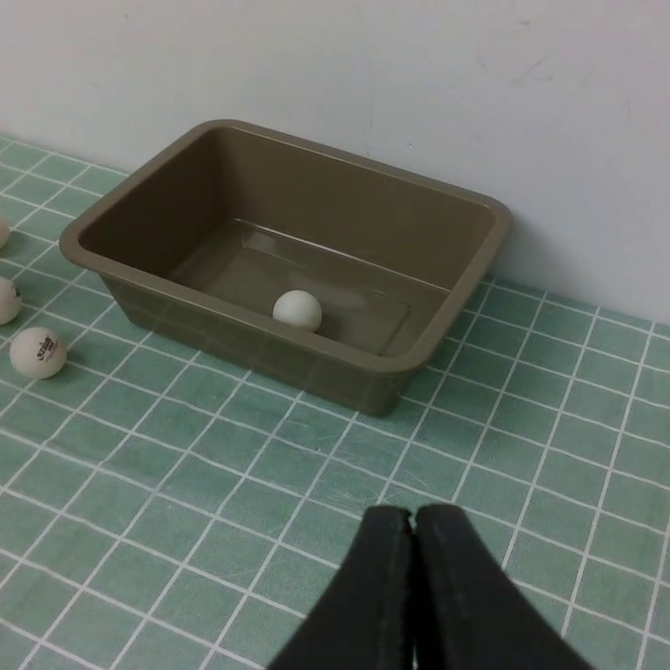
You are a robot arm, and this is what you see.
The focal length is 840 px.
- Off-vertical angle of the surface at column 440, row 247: 3°
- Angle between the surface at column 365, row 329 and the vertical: 90°
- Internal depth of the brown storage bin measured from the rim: 0.09 m
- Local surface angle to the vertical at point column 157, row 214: 8°
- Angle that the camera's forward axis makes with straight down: 46°
